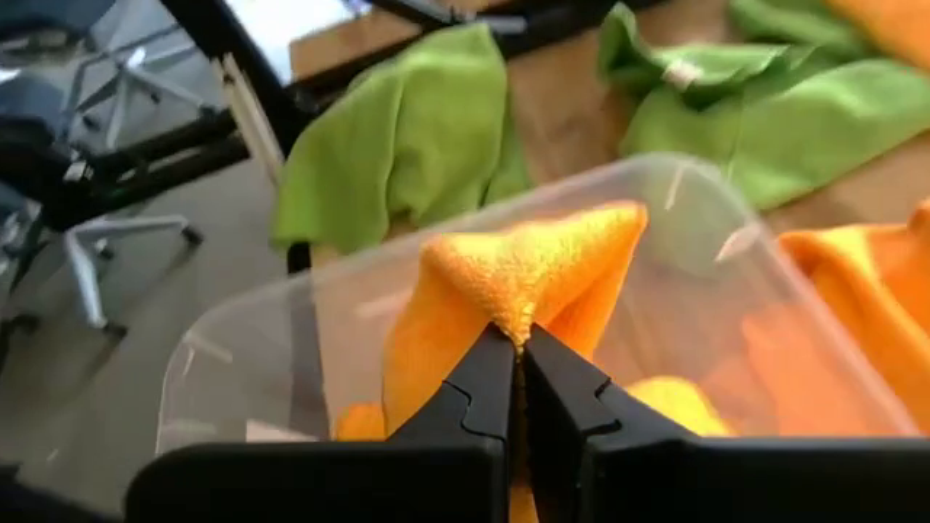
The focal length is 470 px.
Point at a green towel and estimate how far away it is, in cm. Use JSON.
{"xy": [409, 153], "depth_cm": 37.0}
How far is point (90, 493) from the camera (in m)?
1.24
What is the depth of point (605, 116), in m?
0.42
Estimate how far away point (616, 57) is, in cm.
37.5
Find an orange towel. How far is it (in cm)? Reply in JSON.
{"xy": [892, 31], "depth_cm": 36.4}
